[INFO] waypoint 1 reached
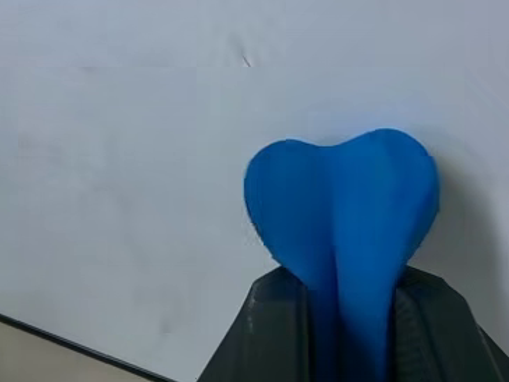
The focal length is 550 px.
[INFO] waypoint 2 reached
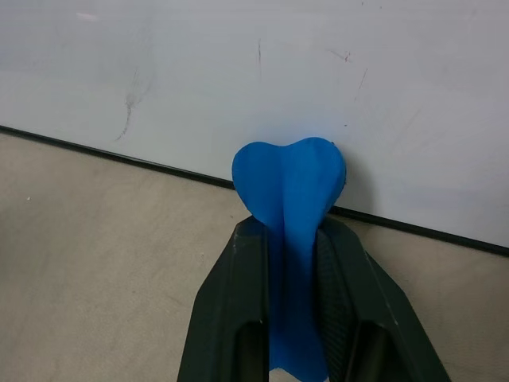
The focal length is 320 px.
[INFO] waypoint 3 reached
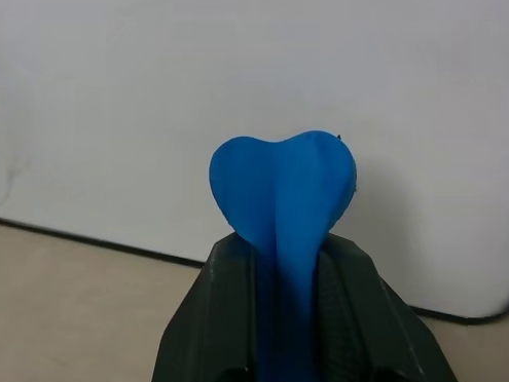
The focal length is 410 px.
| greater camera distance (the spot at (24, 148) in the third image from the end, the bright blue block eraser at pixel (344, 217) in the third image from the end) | spot at (24, 148) in the third image from the end |
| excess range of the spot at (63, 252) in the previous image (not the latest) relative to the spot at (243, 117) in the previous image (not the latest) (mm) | 21 |
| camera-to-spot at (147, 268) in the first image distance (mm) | 136 |
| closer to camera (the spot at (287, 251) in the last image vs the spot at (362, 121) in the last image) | spot at (287, 251) in the last image |
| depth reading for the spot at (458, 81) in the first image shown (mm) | 85 |
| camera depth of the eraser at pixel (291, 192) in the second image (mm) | 90 |
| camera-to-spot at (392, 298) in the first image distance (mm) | 83 |
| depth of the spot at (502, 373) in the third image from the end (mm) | 66 |
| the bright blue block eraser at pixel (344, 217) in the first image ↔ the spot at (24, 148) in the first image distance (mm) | 82 |
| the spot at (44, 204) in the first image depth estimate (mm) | 139 |
